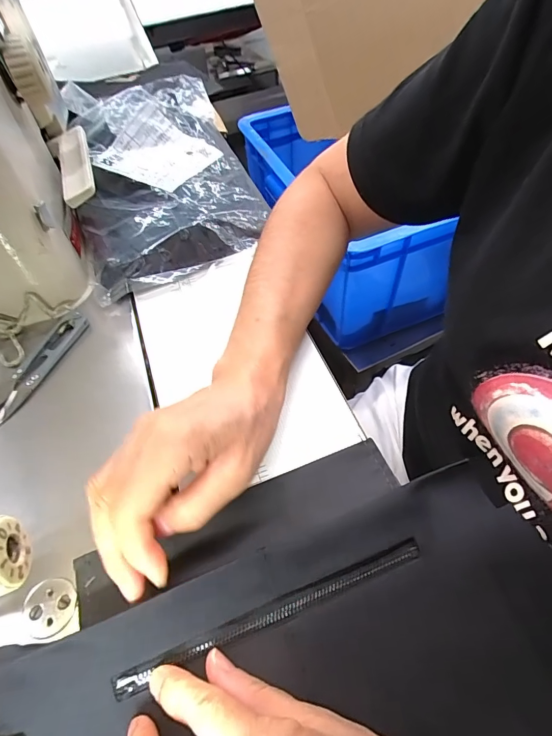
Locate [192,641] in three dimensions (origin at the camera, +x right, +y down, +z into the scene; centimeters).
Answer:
(-4.0, 13.0, 18.8)

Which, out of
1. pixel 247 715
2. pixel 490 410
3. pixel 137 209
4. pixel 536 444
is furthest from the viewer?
pixel 137 209

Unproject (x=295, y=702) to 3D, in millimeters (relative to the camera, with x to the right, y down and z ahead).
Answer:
(8, 139, 164)

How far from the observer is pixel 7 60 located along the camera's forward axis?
264 mm

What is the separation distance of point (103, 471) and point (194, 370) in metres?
0.18

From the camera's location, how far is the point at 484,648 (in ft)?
0.62

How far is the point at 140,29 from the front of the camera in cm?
70.0

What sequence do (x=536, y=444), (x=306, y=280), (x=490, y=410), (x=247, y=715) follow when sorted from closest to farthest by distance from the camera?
(x=247, y=715) → (x=536, y=444) → (x=490, y=410) → (x=306, y=280)

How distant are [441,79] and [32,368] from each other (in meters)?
0.33

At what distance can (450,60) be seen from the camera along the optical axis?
229 mm

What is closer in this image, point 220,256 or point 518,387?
point 518,387

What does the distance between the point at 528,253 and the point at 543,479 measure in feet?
0.39

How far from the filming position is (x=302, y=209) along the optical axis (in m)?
0.30

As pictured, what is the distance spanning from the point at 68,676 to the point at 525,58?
0.36 m

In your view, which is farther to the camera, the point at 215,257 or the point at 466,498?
the point at 215,257

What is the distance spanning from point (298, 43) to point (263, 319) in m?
0.62

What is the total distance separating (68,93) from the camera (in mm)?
453

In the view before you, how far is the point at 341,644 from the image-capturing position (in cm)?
19.1

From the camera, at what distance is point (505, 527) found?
0.21 meters

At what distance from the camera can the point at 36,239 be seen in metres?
0.28

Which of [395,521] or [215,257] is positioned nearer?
[395,521]

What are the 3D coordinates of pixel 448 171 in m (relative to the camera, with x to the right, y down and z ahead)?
(0.107, -0.122, 0.245)

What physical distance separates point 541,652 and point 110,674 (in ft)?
0.66
